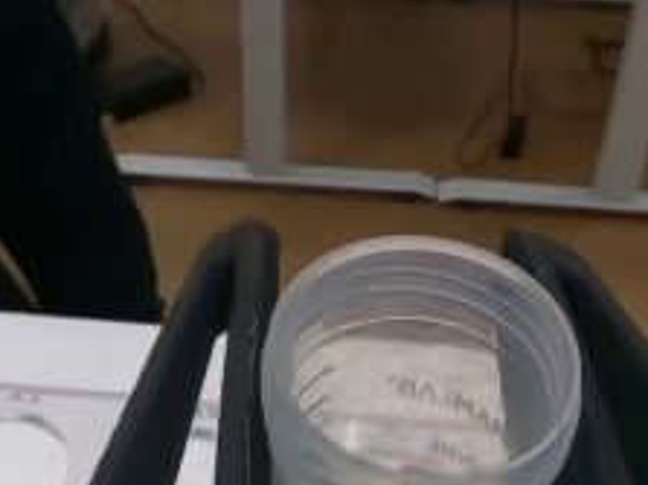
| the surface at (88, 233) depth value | 1.089 metres |
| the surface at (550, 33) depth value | 2.225 metres |
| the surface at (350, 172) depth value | 1.671 metres |
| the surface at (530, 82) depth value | 2.019 metres |
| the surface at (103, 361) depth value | 0.288 metres |
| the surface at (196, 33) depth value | 2.230 metres |
